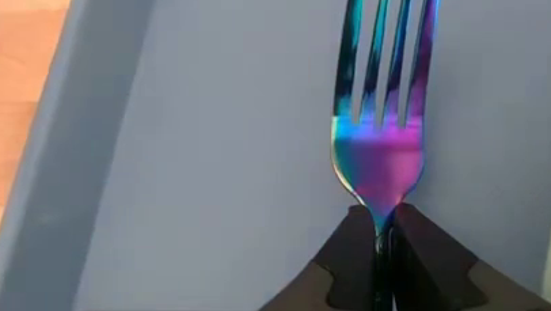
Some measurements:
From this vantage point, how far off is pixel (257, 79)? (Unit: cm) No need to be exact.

16 centimetres

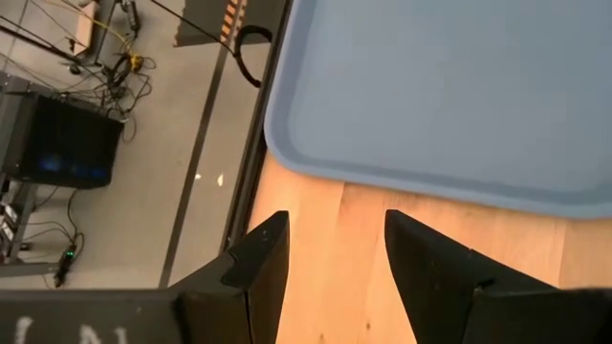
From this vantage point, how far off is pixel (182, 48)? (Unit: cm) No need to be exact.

198 centimetres

